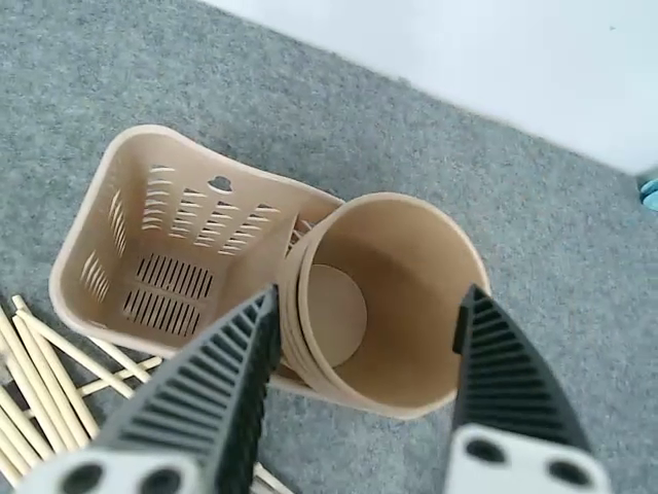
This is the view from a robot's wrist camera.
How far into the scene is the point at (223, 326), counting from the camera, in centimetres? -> 11.2 centimetres.
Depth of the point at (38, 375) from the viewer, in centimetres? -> Maybe 26.6 centimetres.
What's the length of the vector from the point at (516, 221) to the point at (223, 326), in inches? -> I'd say 15.2 inches.
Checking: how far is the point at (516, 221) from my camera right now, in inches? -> Around 17.3 inches.
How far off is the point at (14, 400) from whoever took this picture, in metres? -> Looks like 0.261 metres.
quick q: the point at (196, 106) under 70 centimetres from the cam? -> yes
